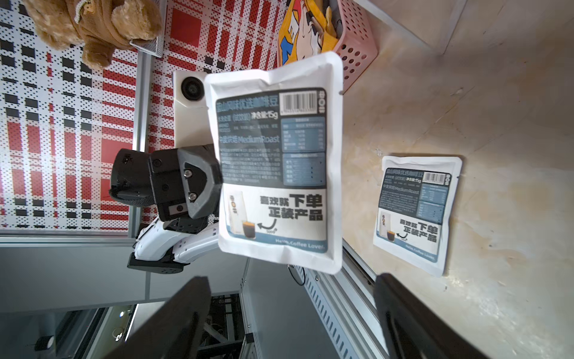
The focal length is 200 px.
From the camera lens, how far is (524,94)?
0.180m

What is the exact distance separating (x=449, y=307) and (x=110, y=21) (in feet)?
2.279

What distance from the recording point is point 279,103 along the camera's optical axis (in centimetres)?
11.7

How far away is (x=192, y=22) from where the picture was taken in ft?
1.839

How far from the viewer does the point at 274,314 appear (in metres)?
0.565

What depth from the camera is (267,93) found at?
12.0 centimetres

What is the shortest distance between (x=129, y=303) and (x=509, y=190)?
4.218 feet

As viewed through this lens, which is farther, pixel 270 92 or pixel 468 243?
pixel 468 243

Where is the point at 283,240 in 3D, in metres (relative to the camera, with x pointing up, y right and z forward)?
(-0.040, -0.003, 0.134)

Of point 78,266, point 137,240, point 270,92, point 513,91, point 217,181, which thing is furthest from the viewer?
point 78,266

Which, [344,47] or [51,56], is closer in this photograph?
[344,47]

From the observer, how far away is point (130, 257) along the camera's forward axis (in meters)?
0.454

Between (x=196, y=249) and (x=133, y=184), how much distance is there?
0.279 m

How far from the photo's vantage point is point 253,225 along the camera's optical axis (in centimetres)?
14.3

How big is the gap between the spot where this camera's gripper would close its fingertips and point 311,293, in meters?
0.372

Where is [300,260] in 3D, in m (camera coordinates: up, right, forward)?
(-0.051, 0.008, 0.132)

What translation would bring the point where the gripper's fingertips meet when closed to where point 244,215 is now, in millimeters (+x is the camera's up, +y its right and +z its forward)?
(25, -32, 49)

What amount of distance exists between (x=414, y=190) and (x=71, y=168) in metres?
0.846

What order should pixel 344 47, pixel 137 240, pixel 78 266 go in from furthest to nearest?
pixel 78 266, pixel 137 240, pixel 344 47

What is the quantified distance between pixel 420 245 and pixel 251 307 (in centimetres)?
70.7

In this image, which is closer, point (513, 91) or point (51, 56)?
point (513, 91)

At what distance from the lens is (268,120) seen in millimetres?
122

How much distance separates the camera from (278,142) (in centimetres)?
12.2

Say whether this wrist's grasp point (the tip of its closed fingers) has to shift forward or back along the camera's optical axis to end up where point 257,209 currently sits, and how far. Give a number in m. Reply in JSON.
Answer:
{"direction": "forward", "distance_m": 0.043}

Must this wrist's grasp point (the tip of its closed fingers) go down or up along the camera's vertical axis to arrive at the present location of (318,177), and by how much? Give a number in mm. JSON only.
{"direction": "up", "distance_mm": 50}

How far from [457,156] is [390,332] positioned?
8.34 inches

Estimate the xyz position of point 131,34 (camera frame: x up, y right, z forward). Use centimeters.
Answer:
(26.9, -32.0, 40.7)
